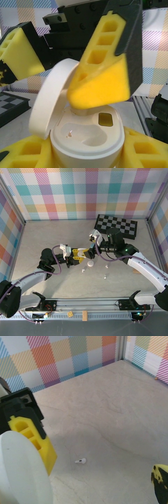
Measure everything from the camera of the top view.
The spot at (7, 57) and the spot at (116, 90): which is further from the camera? The spot at (7, 57).
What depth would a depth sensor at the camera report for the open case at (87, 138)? 7.5 cm.
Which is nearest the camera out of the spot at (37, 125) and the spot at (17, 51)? The spot at (37, 125).
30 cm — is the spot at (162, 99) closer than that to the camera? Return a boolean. False
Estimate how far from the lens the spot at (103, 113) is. 8.7 cm.
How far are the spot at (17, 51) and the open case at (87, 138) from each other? 11.9 cm.
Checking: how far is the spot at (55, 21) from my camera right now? 15.5 cm.
